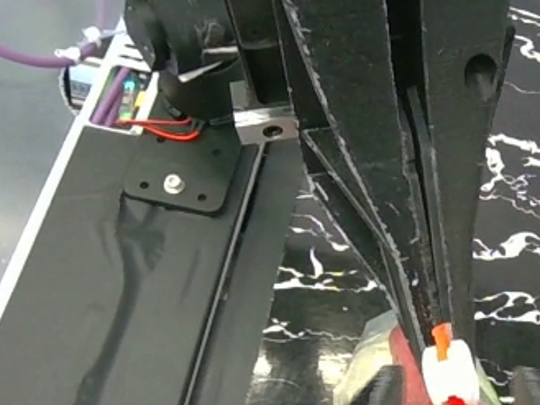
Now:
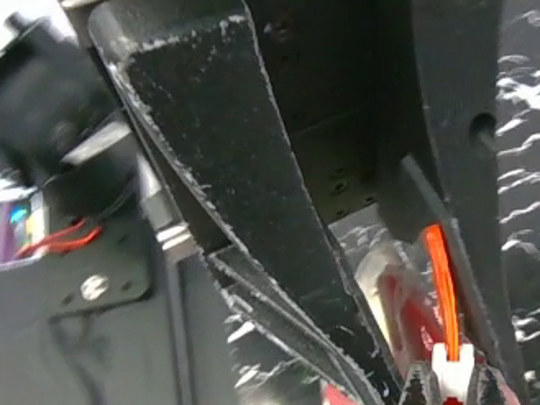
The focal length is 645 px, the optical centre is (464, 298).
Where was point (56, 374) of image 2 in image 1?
[103, 248]
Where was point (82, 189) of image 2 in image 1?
[201, 92]
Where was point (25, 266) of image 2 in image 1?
[116, 136]
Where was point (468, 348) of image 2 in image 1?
moved
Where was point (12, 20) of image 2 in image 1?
out of view
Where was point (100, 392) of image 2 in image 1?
[136, 283]
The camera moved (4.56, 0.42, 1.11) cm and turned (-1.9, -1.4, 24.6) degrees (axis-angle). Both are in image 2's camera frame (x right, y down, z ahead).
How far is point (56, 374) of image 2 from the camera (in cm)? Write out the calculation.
Same point in image 1: (103, 248)
Lens distortion: small
With the camera's turn undone = (103, 248) rotated by (1.9, 1.4, -24.6) degrees = (131, 377)
Parallax in x = 131 - 56 = 75 px
Pixels from centre = 131 - 464 = -333 px
Depth = (focal length × move right - pixels from centre × move ahead) / parallax = (645 × 4.56 - (-333) × 1.11) / 75 = (2941.2 - (-369.63)) / 75 = 3310.83 / 75 = 44.1 cm
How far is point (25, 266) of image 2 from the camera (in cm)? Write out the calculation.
Same point in image 1: (116, 136)
Lens distortion: too large to triangulate
Depth ≈ 46.5 cm
